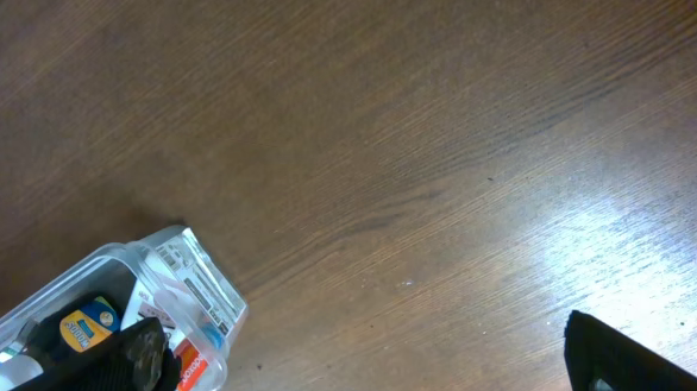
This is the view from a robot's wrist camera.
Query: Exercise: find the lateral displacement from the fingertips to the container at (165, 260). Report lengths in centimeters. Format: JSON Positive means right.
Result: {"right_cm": -14.5}
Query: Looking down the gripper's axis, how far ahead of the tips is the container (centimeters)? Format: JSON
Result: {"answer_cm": 17.9}
